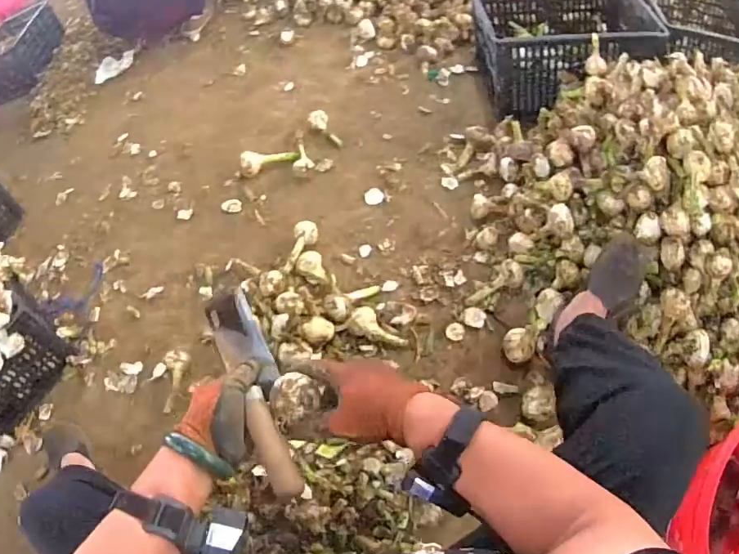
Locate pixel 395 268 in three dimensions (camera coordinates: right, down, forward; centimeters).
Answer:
(4.9, -1.5, 93.3)

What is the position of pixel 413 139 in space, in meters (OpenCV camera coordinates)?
(0.107, -0.305, 1.111)

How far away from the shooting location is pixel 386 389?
0.43m

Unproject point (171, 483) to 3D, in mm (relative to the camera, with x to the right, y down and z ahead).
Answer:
(-156, 178, 374)

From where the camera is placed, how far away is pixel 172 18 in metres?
1.43

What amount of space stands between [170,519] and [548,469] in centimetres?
30.1

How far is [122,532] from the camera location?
321mm

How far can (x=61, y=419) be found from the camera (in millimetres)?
849

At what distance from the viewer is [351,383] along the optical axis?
441 millimetres

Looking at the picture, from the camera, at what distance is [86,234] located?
1.10 metres

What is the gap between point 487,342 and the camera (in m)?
0.84

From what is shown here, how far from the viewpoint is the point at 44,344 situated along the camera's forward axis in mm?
856

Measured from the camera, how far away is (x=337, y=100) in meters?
1.20
